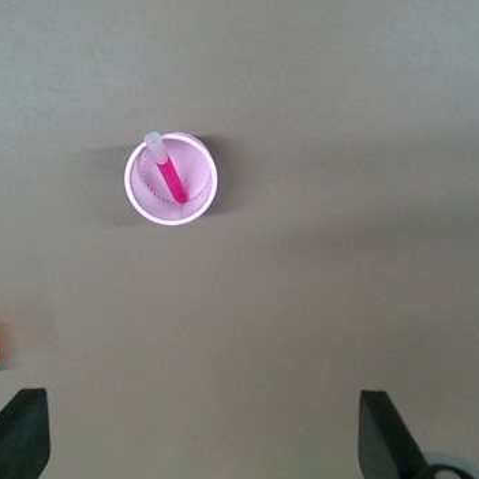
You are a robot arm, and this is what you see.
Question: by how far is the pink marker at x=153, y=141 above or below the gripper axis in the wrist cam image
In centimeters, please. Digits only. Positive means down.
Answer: -11

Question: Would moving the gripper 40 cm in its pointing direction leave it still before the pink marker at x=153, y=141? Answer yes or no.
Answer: No.

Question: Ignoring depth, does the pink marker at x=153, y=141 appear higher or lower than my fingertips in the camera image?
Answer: Higher.

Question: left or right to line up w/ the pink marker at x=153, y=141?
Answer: left

